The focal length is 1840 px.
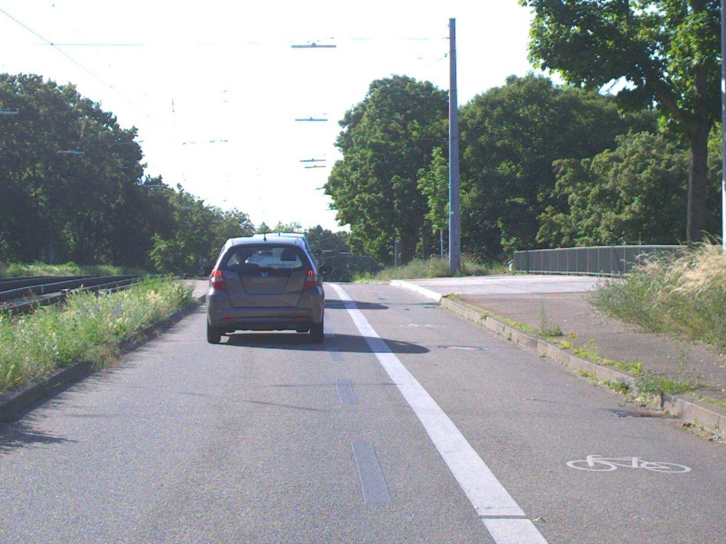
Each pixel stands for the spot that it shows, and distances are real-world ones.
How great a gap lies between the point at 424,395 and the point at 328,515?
24.5 feet

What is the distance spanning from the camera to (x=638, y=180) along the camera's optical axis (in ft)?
225

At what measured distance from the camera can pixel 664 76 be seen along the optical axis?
29247mm

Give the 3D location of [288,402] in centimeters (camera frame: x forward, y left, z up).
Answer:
(1662, 67, -117)

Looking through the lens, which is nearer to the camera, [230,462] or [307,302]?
[230,462]

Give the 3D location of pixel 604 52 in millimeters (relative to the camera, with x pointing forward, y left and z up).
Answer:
(29072, -3793, 3435)

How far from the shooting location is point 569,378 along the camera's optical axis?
67.2 feet

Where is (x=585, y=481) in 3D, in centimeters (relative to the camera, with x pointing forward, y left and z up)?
(1152, -138, -130)

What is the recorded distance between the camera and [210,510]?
10.3 m

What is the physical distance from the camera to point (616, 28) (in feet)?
94.9

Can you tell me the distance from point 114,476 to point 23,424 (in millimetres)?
3276

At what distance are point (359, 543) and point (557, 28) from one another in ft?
70.0

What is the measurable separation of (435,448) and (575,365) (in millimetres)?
9703

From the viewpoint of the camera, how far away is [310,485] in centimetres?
1121

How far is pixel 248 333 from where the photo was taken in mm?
25792

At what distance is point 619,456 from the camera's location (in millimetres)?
12994

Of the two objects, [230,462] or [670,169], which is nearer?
[230,462]

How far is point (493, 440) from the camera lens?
13.8 metres

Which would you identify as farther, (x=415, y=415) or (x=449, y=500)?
(x=415, y=415)

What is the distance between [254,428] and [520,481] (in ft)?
11.3

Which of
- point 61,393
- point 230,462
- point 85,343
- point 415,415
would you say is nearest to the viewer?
point 230,462

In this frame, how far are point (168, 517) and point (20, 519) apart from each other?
0.80 metres

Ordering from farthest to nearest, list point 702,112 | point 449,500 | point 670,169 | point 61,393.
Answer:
point 670,169 → point 702,112 → point 61,393 → point 449,500
